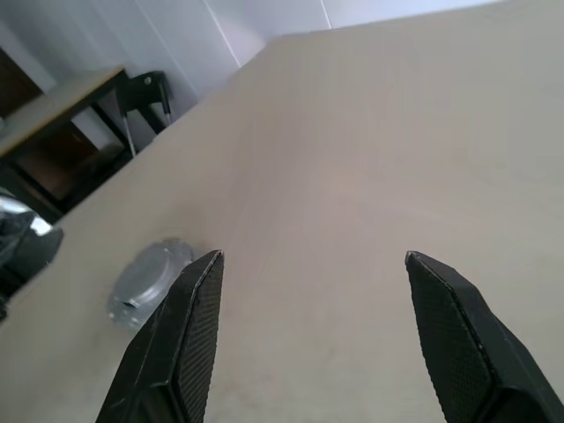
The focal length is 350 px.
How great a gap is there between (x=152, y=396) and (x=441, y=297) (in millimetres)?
65

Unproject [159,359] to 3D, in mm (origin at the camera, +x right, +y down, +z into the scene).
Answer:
(-22, 28, 65)

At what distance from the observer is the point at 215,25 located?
879mm

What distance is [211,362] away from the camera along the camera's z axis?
84 mm

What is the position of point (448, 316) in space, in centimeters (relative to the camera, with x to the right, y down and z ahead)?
(3.8, 2.4, 7.8)

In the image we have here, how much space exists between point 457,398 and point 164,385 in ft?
0.195

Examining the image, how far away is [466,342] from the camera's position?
0.229ft

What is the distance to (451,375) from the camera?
75mm

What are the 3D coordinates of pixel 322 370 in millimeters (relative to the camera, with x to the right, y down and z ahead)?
(28, 101, 217)

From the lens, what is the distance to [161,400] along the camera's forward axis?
6.1cm

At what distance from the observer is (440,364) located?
8.1 cm

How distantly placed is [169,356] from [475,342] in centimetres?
6.0

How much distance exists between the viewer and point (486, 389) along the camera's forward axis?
2.47 inches

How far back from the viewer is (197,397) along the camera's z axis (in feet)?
0.239

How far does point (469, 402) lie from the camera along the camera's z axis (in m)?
0.068
